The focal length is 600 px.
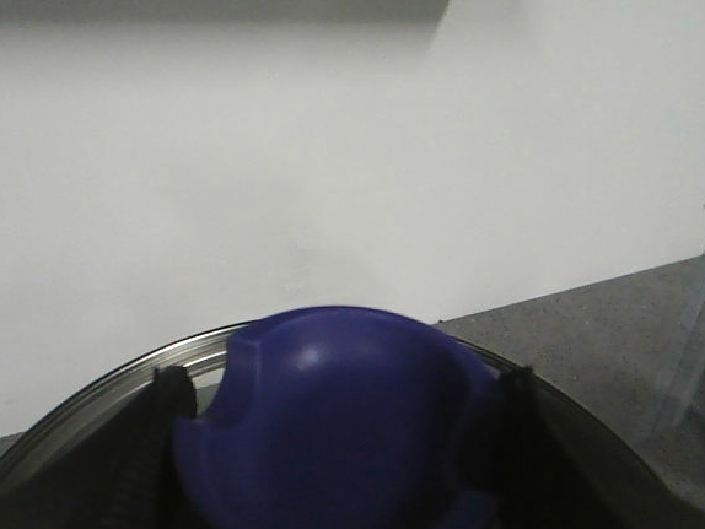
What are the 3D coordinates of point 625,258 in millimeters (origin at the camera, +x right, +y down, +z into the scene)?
(271, -6, 607)

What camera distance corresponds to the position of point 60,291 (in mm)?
360

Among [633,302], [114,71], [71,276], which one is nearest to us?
[114,71]

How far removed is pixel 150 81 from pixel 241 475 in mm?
275

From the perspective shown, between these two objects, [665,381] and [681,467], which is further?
[665,381]

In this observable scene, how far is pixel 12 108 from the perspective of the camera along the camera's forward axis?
30.3 cm

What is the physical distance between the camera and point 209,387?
18.7cm

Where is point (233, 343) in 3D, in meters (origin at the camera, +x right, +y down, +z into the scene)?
(-0.025, 0.016, 0.126)

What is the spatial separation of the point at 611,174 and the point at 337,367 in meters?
0.468

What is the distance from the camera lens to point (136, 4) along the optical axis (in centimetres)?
30.8

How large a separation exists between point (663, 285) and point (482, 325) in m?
0.210

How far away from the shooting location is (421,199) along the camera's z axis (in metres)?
0.451

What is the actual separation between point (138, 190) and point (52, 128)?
0.184 feet

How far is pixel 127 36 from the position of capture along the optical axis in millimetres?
312

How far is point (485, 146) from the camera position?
0.454m

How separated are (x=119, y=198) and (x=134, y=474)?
0.294m

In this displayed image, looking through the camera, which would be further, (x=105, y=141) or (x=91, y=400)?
(x=105, y=141)

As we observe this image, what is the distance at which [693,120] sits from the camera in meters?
0.544

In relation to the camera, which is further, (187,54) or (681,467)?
(681,467)

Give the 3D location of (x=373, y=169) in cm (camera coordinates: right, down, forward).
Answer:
(1.5, -6.6, 41.9)

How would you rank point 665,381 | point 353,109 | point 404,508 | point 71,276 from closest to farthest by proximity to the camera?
point 404,508 → point 71,276 → point 353,109 → point 665,381

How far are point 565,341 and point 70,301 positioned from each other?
1.247 feet

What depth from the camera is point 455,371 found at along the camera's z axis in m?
0.124
